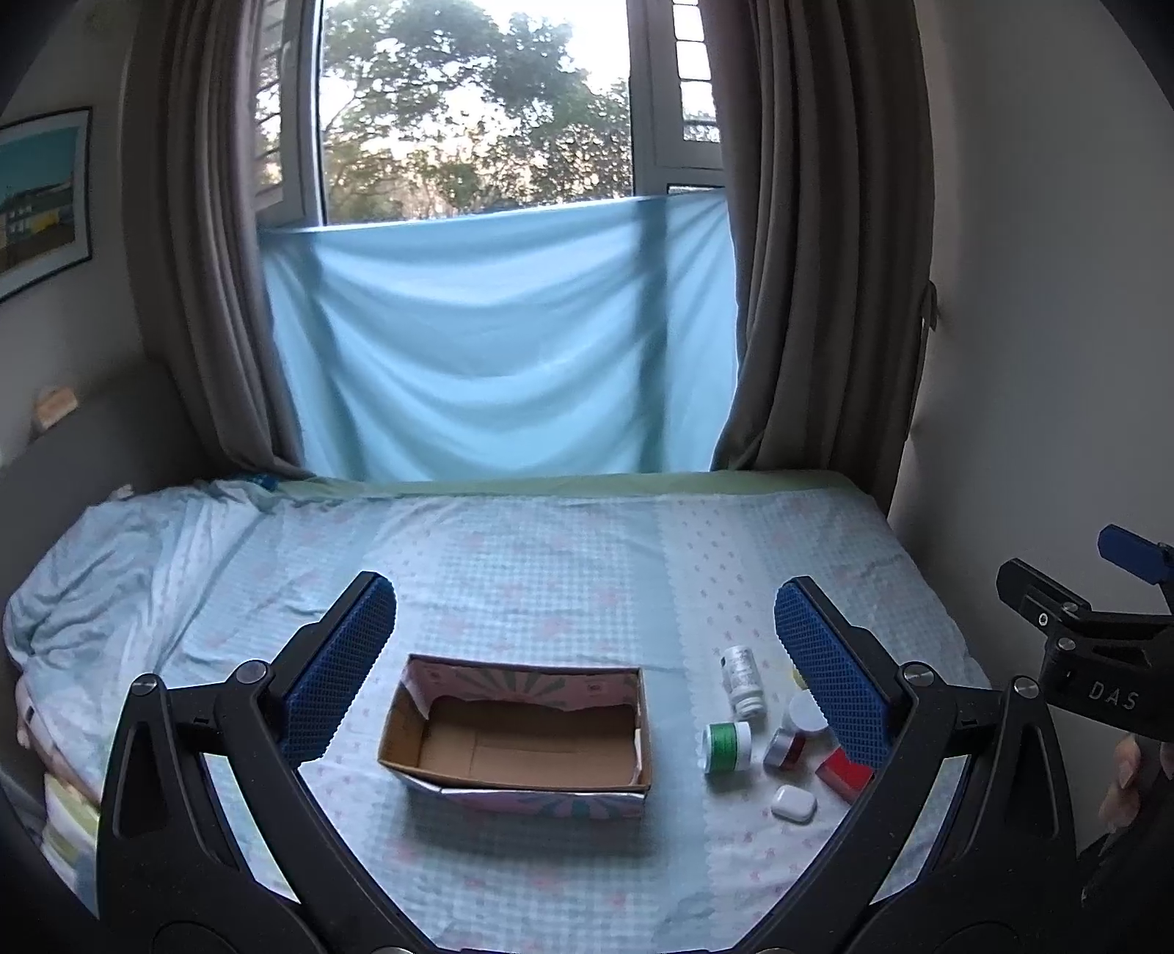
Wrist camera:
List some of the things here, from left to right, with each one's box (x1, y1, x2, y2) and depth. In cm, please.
1. light blue cloth: [261, 190, 737, 481]; 104.7 cm
2. open cardboard box: [378, 655, 652, 820]; 48.4 cm
3. grey curtain: [700, 0, 933, 511]; 58.1 cm
4. white plastic bottle: [721, 646, 766, 720]; 51.4 cm
5. white round container: [788, 690, 828, 736]; 44.8 cm
6. red box: [816, 748, 873, 804]; 35.9 cm

